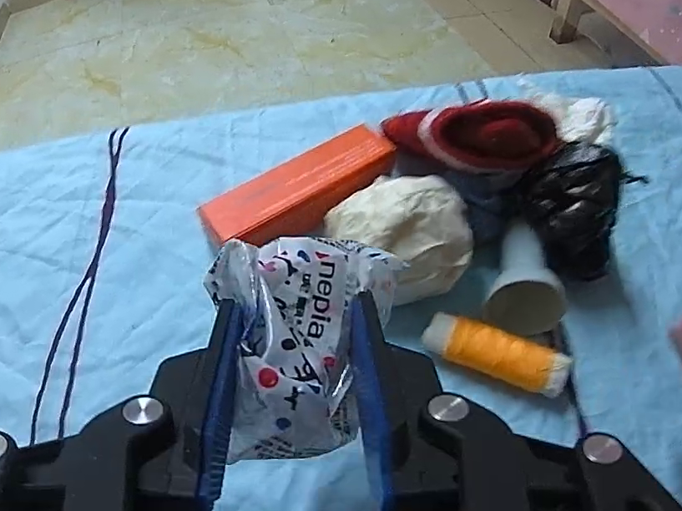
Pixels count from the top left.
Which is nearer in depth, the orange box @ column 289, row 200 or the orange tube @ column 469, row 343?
The orange tube, by the look of it.
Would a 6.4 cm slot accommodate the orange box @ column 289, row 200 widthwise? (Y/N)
Y
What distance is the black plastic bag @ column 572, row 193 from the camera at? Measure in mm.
Depth: 184 mm.
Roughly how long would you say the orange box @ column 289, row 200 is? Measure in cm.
9.0 cm or so.
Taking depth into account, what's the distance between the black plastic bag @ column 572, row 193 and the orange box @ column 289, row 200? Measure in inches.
About 4.6 in, straight-line.
